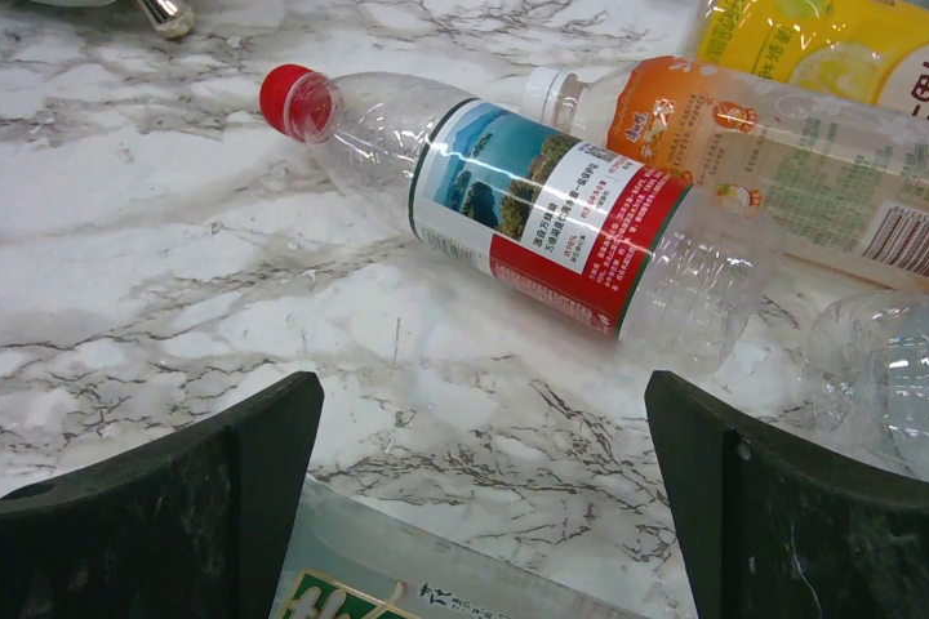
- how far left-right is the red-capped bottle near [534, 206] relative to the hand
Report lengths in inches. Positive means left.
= -0.7
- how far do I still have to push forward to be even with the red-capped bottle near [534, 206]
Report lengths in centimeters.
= 6.7
